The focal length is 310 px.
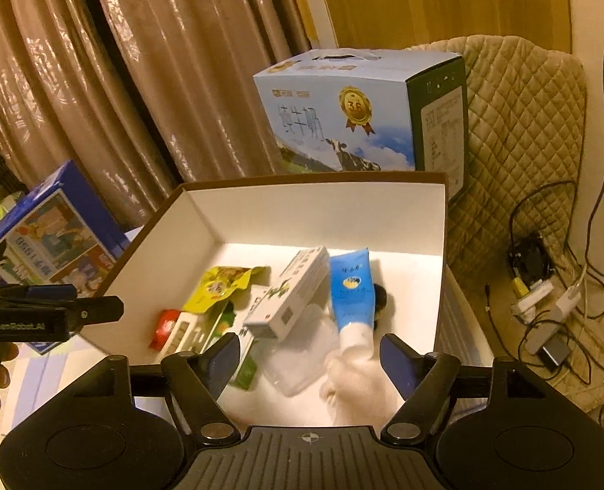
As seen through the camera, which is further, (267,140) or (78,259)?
(267,140)

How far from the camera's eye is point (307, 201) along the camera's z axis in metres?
0.360

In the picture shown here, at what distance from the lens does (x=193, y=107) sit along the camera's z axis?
1.304 metres

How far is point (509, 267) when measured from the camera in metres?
0.617

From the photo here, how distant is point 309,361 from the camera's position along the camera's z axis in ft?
1.006

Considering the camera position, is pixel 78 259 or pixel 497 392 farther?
pixel 78 259

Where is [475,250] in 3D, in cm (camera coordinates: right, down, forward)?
(37.5, 0.9, 61.9)

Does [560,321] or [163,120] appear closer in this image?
[560,321]

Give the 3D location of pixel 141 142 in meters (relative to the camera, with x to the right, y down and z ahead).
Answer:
(-0.753, -0.492, 1.313)

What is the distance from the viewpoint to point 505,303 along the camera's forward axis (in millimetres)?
593

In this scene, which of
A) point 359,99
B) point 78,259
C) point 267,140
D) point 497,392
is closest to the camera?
point 497,392

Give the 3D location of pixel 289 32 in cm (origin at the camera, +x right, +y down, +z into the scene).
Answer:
(-5.6, -84.3, 105.9)

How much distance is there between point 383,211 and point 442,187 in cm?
7.2

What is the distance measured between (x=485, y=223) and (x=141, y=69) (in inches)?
54.73

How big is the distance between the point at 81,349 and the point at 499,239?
2.768 feet

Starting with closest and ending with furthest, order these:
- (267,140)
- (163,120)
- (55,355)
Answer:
(55,355) < (163,120) < (267,140)

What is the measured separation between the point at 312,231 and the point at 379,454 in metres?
0.354

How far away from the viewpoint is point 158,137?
1376mm

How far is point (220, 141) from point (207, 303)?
121.3 centimetres

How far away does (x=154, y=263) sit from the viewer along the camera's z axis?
38.3 centimetres

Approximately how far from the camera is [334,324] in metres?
0.325

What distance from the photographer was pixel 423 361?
9.1 cm

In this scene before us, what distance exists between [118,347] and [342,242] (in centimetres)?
30.5
